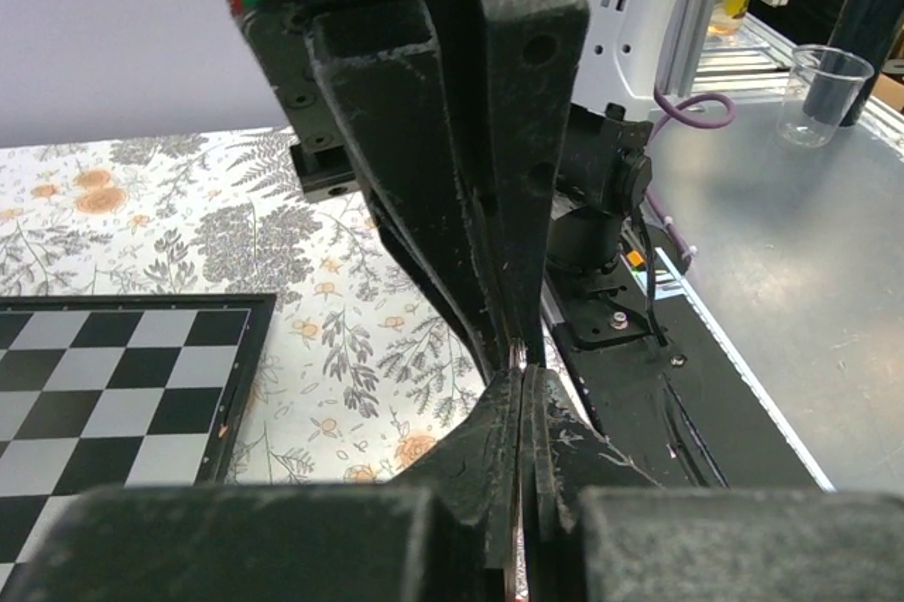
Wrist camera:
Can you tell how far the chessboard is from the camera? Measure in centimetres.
37.6 cm.
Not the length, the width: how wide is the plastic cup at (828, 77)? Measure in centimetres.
7.4 cm.
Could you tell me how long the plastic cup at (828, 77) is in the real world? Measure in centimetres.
11.1 cm.
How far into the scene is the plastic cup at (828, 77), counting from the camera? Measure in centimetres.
66.1 cm.
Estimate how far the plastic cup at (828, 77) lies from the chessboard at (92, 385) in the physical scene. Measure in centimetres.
72.6 cm.
